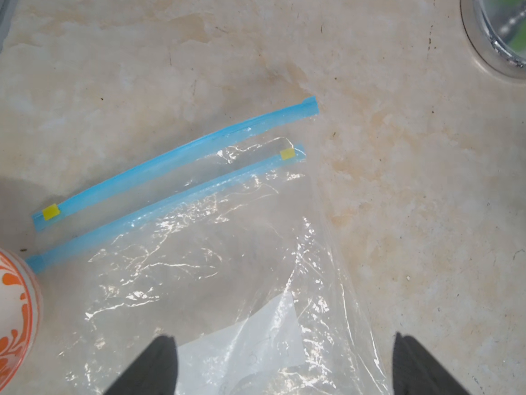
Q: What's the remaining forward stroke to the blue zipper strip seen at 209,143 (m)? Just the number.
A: 0.199
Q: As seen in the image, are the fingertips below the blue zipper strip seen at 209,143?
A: yes
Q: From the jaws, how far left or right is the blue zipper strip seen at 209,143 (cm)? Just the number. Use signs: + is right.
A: -5.9
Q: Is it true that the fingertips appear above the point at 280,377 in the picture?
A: yes
